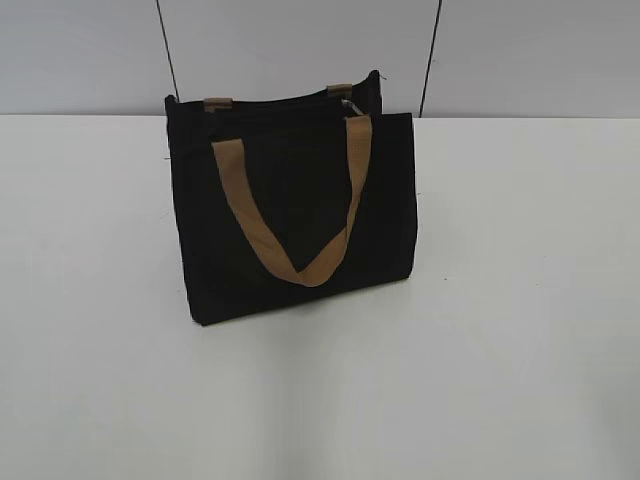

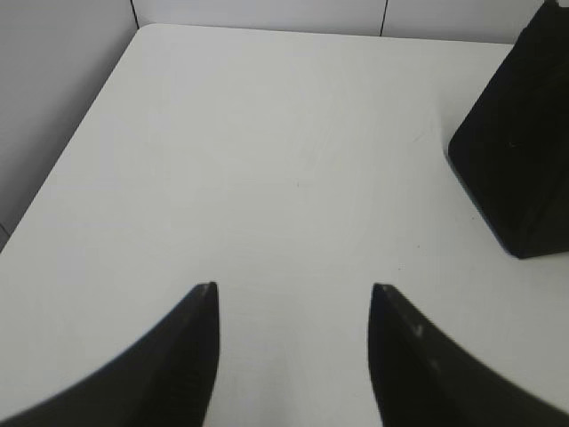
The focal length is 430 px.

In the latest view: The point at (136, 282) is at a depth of 36.2 cm.
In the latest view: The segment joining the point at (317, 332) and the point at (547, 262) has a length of 22.1 cm.
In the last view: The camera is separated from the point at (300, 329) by 34.4 cm.
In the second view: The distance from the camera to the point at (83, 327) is 33.3 cm.
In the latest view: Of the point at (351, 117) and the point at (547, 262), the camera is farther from the point at (351, 117).
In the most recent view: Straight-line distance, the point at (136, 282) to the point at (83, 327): 5.1 cm.
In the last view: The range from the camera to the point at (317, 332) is 34.2 cm.
